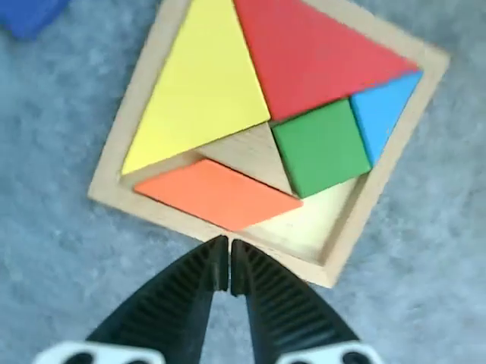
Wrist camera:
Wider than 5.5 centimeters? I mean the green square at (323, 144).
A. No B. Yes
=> A.
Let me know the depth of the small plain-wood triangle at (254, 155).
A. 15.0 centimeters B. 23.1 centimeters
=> A.
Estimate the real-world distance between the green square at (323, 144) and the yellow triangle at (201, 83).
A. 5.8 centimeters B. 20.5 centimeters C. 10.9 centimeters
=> A.
